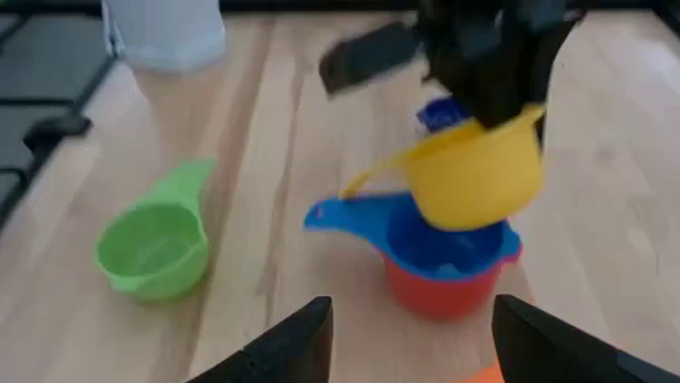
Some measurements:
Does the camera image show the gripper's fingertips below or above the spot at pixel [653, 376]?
The gripper's fingertips appear above the spot at pixel [653, 376] in the camera image.
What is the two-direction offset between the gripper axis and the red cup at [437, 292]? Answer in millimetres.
In the end effector's frame, pointing the fingers straight at the red cup at [437, 292] calls for a shift of 30 millimetres to the right and 69 millimetres down.
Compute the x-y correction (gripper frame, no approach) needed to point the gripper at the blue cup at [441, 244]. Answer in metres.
Aligning the claw with the blue cup at [441, 244] in the gripper's own frame takes 0.036 metres to the right and 0.049 metres down.
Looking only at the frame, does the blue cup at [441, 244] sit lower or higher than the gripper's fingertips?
In the frame, the blue cup at [441, 244] appears higher than the gripper's fingertips.
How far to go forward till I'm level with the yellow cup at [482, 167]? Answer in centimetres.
Close to 12.2 centimetres.
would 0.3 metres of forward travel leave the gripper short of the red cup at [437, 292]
no
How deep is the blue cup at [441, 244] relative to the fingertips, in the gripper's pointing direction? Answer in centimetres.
17.2 centimetres in the pointing direction.
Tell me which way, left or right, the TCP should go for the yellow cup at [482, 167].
It's right for the yellow cup at [482, 167].
